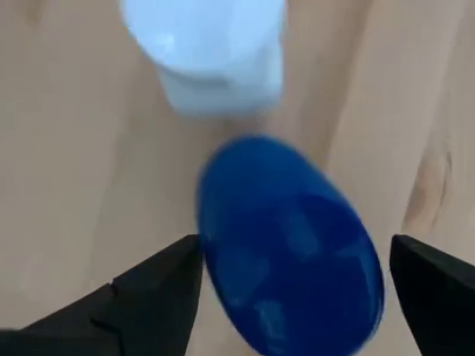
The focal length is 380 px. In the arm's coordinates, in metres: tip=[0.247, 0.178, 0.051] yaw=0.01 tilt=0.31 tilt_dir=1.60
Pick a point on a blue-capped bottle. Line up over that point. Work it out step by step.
Blue-capped bottle: pixel (289, 267)
Where the gripper would land: (302, 248)
Offset right in the image ≈ -0.006 m
Offset up in the image ≈ 0.002 m
Image right, in the arm's axes = (cos(yaw), sin(yaw)) = (cos(0.01), sin(0.01)) = (1.000, 0.010)
Image up, in the arm's axes = (-sin(yaw), cos(yaw)) = (-0.010, 1.000)
Move = offset right × image right + offset up × image up = -0.006 × (1.000, 0.010) + 0.002 × (-0.010, 1.000) = (-0.006, 0.002) m
New position = tip + move = (0.247, 0.178) + (-0.006, 0.002) = (0.241, 0.180) m
Distance to move = √((-0.006)² + 0.002²) = 0.006 m
Already lined up (within 0.02 m)? 0.006 < 0.02, so yes
